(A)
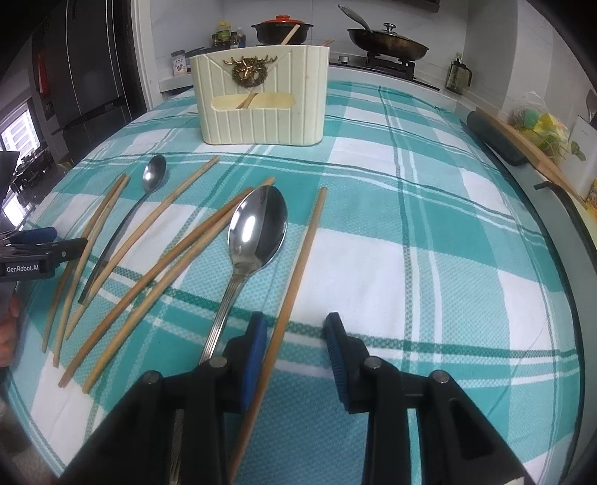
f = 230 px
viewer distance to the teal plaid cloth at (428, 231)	167 mm.
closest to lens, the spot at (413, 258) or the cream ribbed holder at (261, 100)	The spot at (413, 258).
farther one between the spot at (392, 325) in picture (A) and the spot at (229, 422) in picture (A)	The spot at (392, 325) in picture (A).
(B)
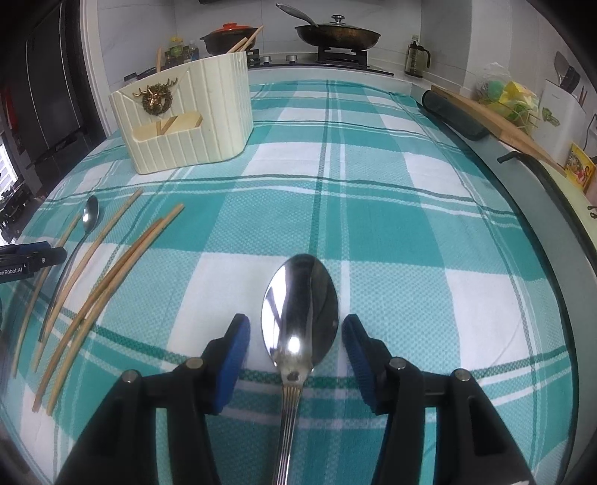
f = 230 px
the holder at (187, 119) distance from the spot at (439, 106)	457 mm.
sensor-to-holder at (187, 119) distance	187 mm.
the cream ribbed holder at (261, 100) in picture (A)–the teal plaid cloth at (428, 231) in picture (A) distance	210 mm.
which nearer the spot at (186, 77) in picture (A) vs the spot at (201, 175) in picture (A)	The spot at (201, 175) in picture (A).
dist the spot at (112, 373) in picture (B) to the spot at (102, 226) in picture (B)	164 mm.
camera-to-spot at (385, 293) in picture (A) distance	134 mm.
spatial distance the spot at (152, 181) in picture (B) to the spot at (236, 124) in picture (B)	116 mm.
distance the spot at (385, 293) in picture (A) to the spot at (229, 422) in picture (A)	116 mm.
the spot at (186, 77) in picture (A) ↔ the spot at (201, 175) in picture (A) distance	686 mm.
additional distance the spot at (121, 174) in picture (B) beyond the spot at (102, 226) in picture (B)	66 mm.
